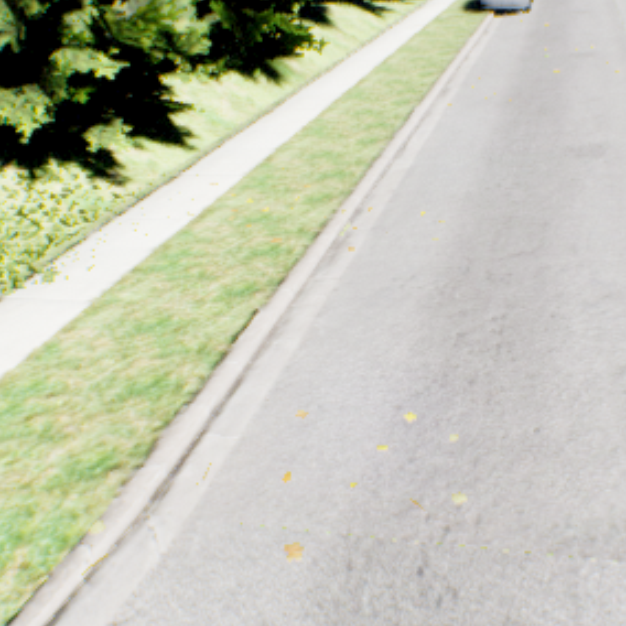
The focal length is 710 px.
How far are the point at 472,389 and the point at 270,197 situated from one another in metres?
5.27

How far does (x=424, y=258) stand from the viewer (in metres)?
8.03

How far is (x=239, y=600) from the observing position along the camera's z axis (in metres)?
4.44

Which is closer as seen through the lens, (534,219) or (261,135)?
(534,219)

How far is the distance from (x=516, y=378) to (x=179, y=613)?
10.1 ft

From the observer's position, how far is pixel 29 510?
5.30 m

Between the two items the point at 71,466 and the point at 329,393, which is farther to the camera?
the point at 329,393

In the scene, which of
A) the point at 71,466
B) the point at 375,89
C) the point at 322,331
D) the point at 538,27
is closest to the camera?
the point at 71,466

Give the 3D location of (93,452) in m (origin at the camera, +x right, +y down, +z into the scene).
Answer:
(-1.60, 1.03, 5.73)

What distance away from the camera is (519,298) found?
694 centimetres

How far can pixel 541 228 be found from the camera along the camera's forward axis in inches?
327

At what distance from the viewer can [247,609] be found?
4375mm

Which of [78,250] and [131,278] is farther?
[78,250]

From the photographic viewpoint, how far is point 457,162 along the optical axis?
1084cm

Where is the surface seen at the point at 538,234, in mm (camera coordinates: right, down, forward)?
(2731, -947, 8144)

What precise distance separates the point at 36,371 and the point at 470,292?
417 centimetres

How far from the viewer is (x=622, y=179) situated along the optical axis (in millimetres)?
9304

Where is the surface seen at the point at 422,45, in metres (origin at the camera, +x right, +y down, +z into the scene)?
(3.20, -7.82, 19.83)

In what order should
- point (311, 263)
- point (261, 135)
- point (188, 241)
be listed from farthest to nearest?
point (261, 135), point (188, 241), point (311, 263)

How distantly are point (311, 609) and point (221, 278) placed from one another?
443 cm

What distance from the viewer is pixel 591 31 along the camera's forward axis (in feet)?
64.5

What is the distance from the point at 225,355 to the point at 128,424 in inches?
41.8

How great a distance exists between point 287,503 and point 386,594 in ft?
3.46
